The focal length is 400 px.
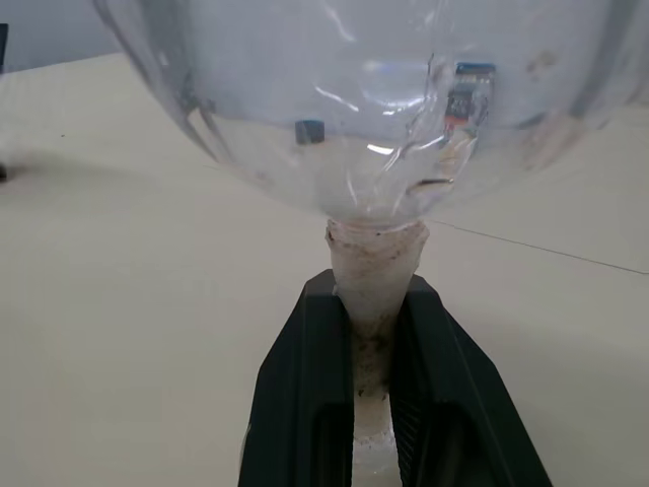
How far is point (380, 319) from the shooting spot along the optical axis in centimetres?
7.3

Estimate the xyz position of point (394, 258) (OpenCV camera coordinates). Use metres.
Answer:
(0.013, 0.002, 0.067)

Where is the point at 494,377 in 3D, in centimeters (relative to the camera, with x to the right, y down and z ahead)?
(2.8, 2.1, 6.3)

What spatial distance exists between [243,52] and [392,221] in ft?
0.22

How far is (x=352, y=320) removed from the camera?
0.07 meters

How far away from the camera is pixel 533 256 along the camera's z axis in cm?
18.8

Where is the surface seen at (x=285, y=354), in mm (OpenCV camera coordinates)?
(-6, 18, 65)

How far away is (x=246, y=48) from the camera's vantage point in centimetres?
10.4

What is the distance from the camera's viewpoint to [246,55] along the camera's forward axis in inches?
4.13

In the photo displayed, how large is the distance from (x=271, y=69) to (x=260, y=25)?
1.1 centimetres

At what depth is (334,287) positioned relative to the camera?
7.6cm

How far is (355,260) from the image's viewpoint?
0.07 m

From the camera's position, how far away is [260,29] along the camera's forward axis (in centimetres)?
10.2

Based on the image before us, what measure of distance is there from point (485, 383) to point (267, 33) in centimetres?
9.5

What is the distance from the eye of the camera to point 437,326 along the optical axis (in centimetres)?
6.9

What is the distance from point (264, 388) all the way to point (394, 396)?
2.7 cm

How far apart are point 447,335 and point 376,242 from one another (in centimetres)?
2.0
